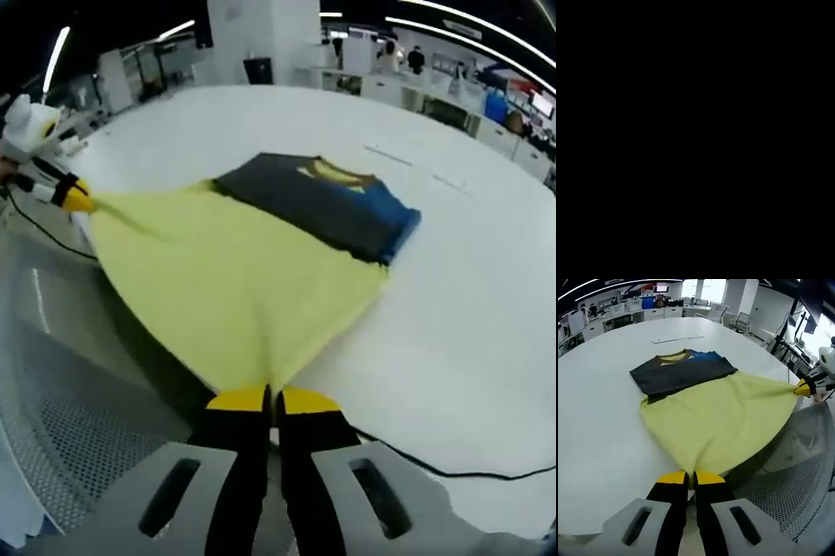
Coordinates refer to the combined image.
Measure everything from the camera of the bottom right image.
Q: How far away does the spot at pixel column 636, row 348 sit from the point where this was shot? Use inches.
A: 16.8
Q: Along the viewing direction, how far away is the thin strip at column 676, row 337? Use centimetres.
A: 53.7
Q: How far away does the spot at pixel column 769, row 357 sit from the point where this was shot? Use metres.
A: 0.616
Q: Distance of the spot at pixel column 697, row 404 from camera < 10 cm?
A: No.
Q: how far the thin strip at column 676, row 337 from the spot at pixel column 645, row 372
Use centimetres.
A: 35.6
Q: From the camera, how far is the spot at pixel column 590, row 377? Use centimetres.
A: 30.3
